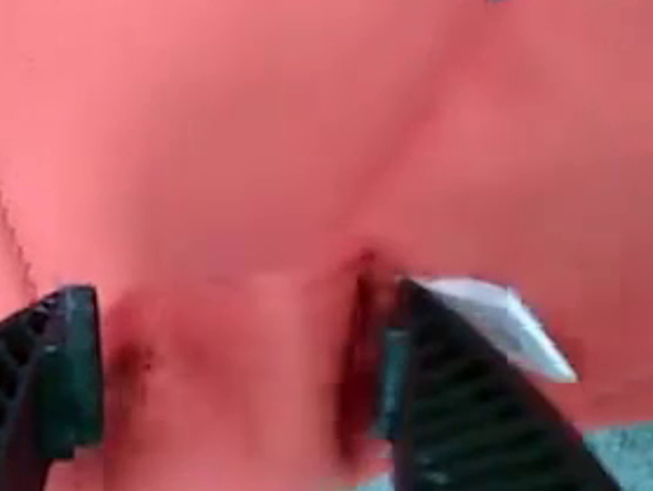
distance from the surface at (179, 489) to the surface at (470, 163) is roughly 0.056 m
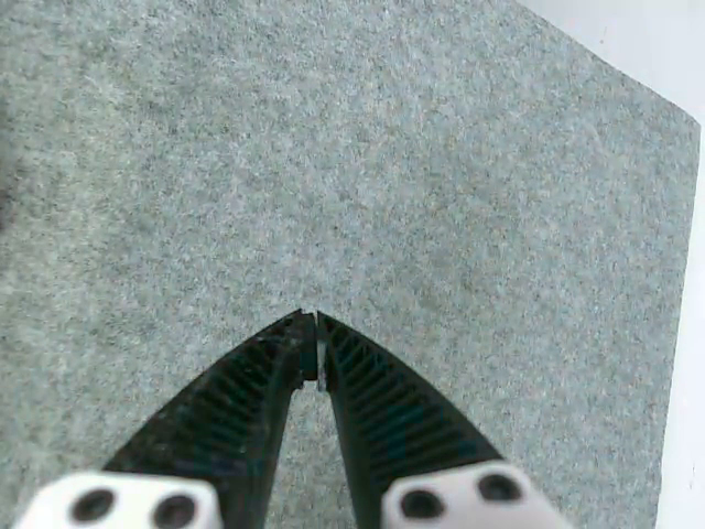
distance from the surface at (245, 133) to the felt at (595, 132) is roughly 0.244 m
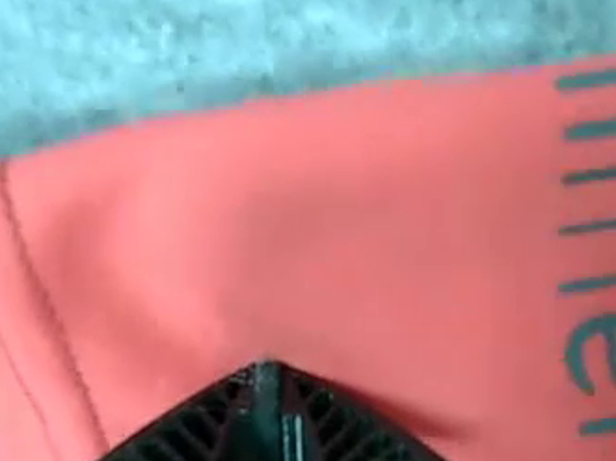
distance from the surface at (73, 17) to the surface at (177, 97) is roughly 0.017 m
